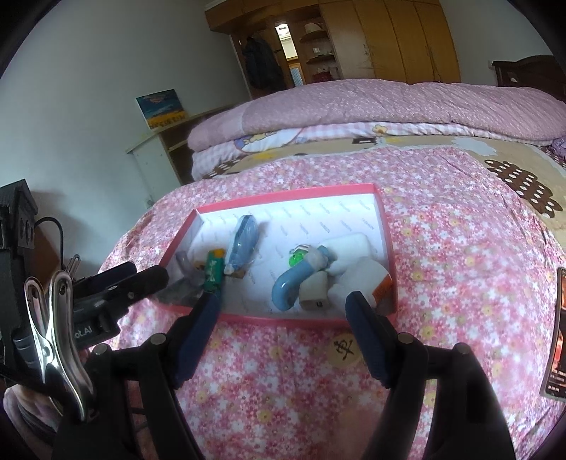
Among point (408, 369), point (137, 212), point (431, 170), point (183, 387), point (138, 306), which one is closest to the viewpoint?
point (408, 369)

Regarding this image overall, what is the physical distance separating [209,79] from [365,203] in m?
2.774

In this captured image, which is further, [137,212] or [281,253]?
[137,212]

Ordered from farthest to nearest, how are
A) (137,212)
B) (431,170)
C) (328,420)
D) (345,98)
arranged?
(137,212)
(345,98)
(431,170)
(328,420)

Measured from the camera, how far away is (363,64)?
72.71 inches

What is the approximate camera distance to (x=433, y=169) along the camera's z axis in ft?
1.125

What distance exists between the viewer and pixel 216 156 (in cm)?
80.9

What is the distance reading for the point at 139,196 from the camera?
1.371 m

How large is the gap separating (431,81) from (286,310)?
3031 mm

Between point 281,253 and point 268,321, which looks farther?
point 281,253

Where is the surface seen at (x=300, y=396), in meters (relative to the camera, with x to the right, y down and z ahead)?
(0.014, 0.129, 0.144)

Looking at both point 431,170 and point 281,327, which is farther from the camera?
point 431,170

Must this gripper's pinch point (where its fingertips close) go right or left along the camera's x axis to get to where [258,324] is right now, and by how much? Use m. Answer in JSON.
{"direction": "left", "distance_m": 0.024}

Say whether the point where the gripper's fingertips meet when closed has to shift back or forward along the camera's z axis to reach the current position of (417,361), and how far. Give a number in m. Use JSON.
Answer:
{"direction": "back", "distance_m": 0.072}

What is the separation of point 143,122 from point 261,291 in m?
1.846

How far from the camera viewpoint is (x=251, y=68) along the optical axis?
8.049 ft

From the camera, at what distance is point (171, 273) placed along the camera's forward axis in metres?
0.279

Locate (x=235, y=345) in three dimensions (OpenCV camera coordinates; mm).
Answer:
(-47, 105, 192)

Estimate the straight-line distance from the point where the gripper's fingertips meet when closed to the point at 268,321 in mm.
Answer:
59

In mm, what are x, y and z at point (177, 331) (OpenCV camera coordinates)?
(-44, 39, 77)

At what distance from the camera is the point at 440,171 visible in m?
0.334

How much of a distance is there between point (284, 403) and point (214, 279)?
0.150m

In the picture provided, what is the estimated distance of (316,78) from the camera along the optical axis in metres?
2.424

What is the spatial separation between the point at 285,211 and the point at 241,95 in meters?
3.260

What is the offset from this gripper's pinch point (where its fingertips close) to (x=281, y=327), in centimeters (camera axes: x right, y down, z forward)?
(-0.3, 4.8, 6.5)

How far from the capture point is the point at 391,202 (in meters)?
0.261
